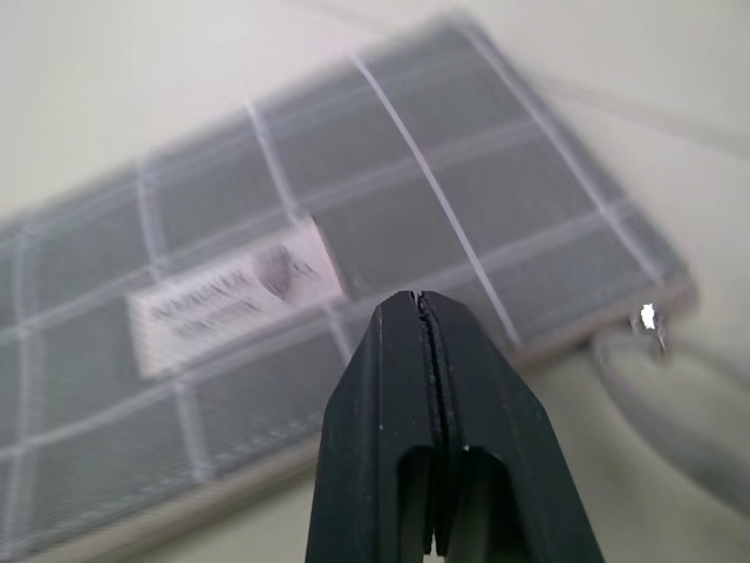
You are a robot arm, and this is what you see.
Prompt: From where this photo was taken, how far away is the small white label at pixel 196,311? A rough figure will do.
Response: About 13 centimetres

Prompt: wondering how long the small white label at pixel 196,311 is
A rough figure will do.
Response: About 6 centimetres

